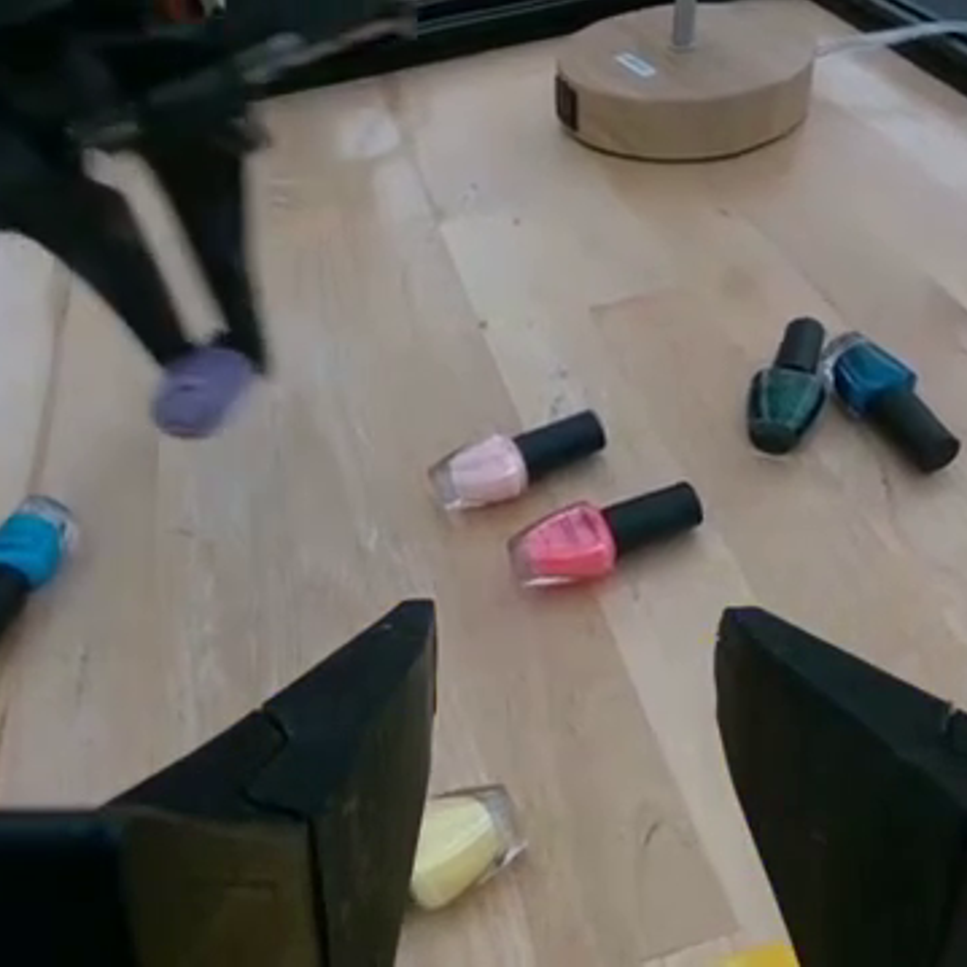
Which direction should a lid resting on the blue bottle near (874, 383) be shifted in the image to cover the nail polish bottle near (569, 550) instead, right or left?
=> left
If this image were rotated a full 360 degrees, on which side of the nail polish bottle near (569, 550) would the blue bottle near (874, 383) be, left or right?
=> right
